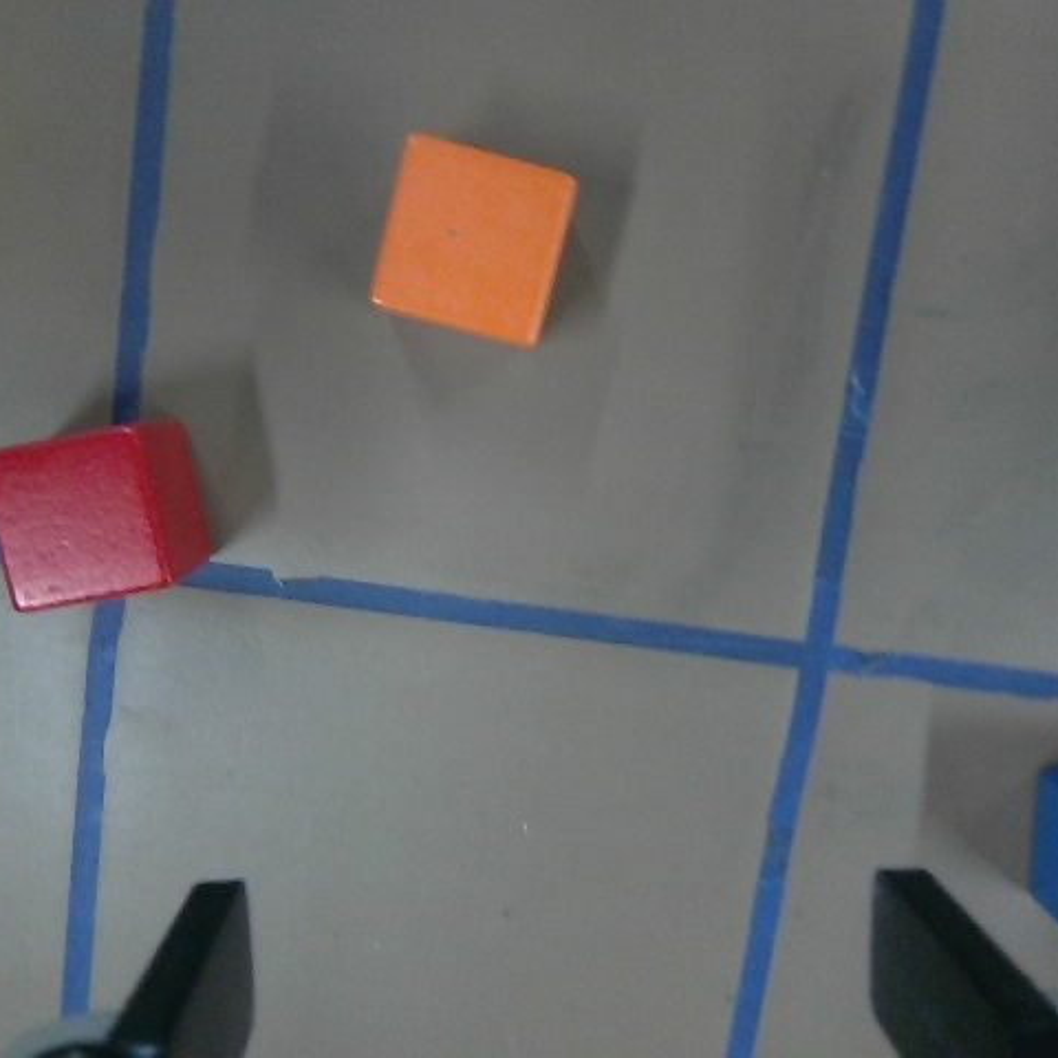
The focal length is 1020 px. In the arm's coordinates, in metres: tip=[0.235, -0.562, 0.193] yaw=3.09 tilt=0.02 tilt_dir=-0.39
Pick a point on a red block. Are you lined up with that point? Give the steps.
Red block: pixel (93, 512)
Going straight down, the gripper lands at: (524, 647)
Error right in the picture ≈ -0.127 m
Error up in the picture ≈ 0.053 m
Picture right, in the arm's axes = (cos(yaw), sin(yaw)) = (cos(3.09), sin(3.09)) = (-0.999, 0.052)
Picture up, in the arm's axes = (-sin(yaw), cos(yaw)) = (-0.052, -0.999)
Move = error right × picture right + error up × picture up = -0.127 × (-0.999, 0.052) + 0.053 × (-0.052, -0.999) = (0.124, -0.060) m
Goal = tip + move = (0.235, -0.562) + (0.124, -0.060) = (0.359, -0.622) m
Length of the move = √(0.124² + (-0.060)²) = 0.138 m
Lined up (within 0.02 m)? 0.138 ≥ 0.02, so no
